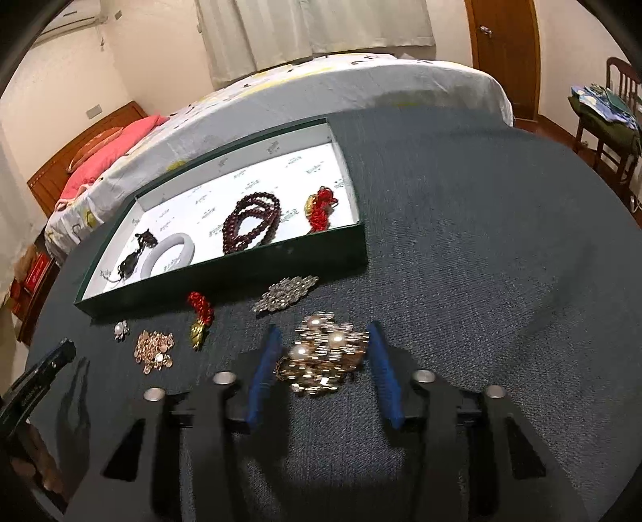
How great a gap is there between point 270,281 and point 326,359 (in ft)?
0.231

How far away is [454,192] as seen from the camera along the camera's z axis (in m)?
0.181

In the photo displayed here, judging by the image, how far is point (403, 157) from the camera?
0.232 m

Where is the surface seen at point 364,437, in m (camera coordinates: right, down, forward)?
(0.019, 0.079, 0.095)

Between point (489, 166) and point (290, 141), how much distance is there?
9.32 inches

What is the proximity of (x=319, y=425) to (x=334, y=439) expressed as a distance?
0.034ft

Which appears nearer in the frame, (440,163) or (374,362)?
(374,362)

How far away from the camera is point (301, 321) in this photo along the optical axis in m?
0.143

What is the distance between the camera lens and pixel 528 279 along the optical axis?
0.118 meters

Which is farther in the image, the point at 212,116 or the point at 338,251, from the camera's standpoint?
the point at 212,116

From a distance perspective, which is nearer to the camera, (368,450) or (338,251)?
(368,450)

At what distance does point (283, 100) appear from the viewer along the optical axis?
0.428 m

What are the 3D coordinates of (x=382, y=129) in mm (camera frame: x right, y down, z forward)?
(81, -197, 299)

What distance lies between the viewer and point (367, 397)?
0.353ft

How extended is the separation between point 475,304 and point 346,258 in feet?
0.272

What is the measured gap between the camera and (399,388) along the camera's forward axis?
0.233 feet

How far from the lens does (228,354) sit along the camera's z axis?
0.456ft
